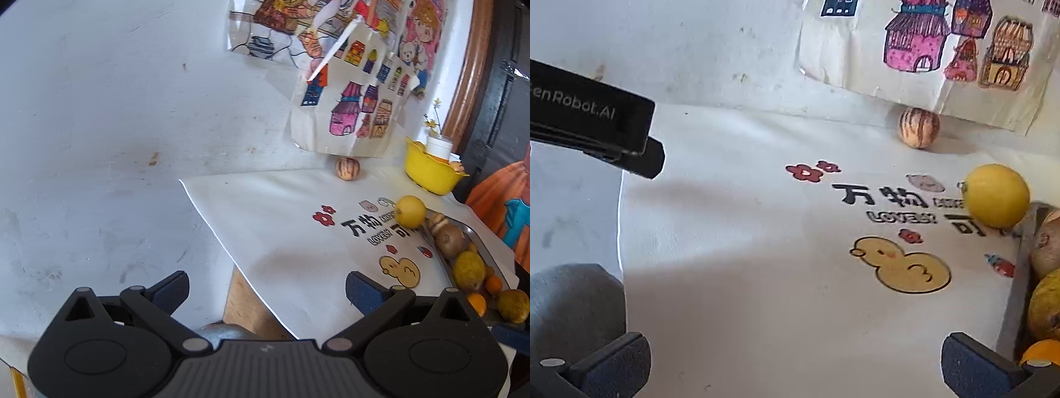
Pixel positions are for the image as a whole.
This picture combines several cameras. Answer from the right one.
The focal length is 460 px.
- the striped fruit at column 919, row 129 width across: 1.8 inches
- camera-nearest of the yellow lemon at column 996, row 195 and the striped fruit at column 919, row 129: the yellow lemon
